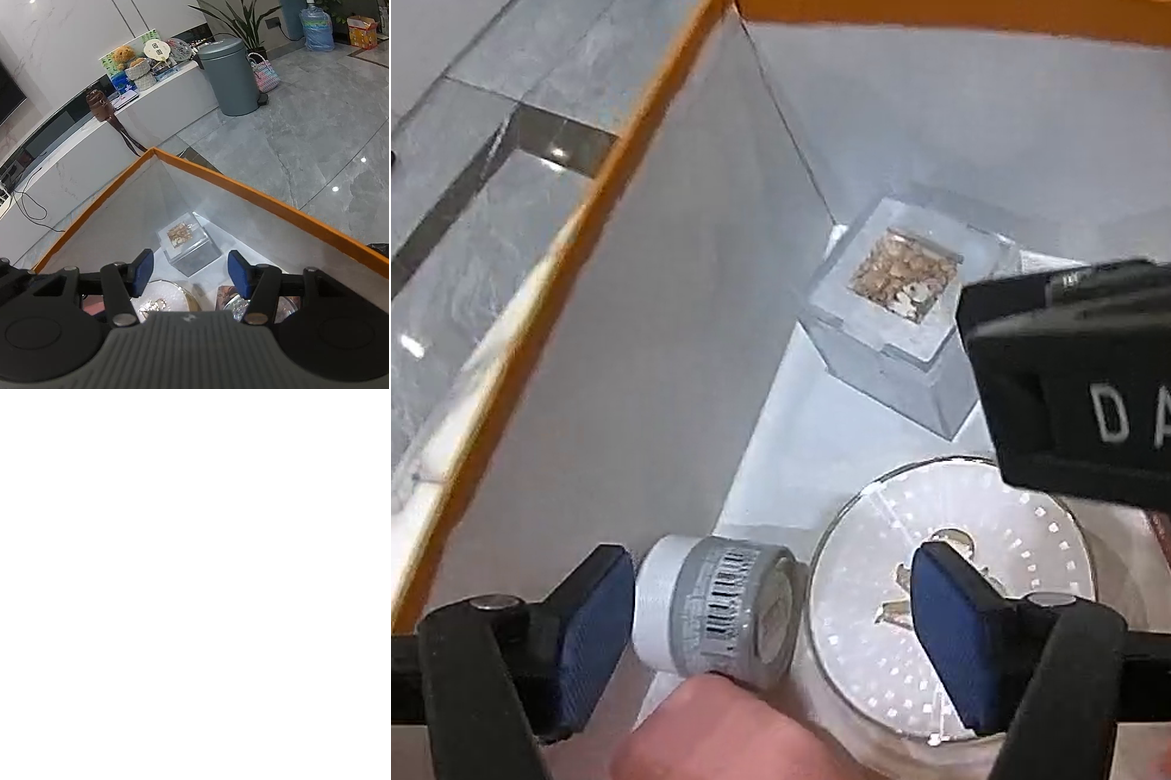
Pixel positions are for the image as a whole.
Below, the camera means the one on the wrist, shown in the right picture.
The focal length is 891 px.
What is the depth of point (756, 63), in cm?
23.1
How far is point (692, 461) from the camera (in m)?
0.242
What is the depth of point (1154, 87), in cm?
18.9
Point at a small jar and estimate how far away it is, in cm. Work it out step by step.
Location: (721, 606)
Edges: (707, 673), (728, 539)
Span in pixels = √((728 - 707)² + (673 - 539)²) = 136 px
Actual span ≈ 3.4 cm
Distance = focal length · actual span / span in pixels = 891 · 3.4 / 136 = 22.3 cm
